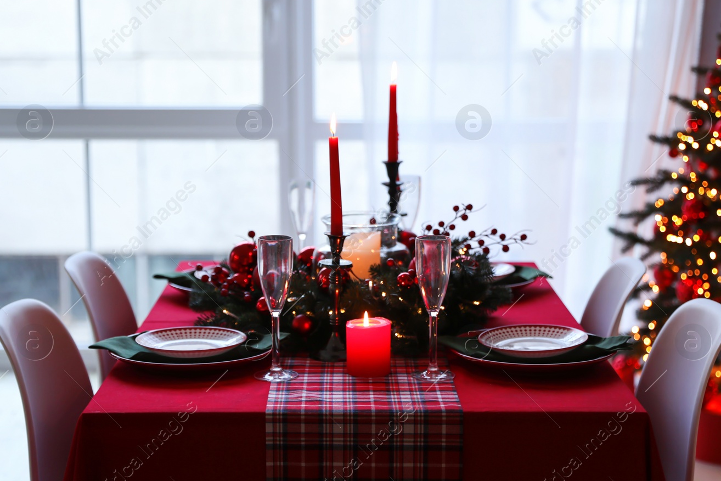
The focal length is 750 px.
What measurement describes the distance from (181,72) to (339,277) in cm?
194

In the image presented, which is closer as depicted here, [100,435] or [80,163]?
[100,435]

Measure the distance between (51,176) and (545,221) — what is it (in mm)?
2021

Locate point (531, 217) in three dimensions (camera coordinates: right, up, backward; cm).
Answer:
(68, 9, -297)

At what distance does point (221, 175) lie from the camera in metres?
3.07

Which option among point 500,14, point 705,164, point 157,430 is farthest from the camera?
point 500,14

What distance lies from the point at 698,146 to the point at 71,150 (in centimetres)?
236

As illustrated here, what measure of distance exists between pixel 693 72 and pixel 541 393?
1.88 metres

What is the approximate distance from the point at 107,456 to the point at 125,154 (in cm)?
215

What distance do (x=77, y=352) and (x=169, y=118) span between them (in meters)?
1.64

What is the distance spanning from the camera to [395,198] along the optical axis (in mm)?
1595

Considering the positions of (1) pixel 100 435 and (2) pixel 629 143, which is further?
(2) pixel 629 143

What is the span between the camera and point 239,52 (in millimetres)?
2979

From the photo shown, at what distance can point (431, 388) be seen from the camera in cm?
119

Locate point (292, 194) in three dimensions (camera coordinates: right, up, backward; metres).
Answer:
(-0.16, 0.11, -1.80)

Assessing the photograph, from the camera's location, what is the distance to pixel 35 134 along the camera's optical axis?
299 centimetres

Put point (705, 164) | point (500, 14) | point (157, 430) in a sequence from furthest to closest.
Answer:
point (500, 14) > point (705, 164) > point (157, 430)

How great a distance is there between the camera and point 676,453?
1.33 meters

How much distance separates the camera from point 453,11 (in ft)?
9.28

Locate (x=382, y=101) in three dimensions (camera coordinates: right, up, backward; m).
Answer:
(0.08, 0.53, -2.86)

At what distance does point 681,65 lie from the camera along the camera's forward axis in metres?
2.84

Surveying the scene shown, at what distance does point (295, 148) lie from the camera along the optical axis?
118 inches

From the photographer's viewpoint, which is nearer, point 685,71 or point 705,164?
point 705,164
